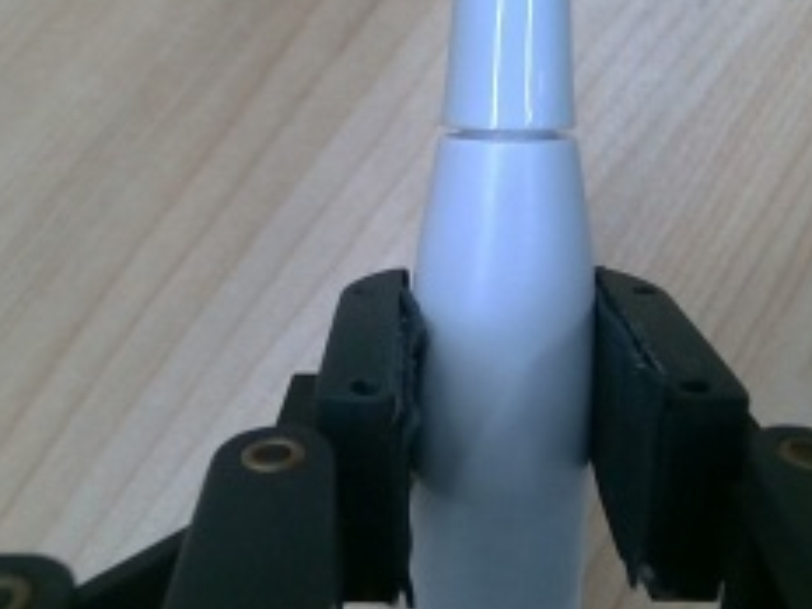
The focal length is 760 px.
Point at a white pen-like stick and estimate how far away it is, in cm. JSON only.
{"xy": [505, 288], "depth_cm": 8.8}
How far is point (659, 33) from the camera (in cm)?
15.9
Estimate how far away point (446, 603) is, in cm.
9.9
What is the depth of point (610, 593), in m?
0.151
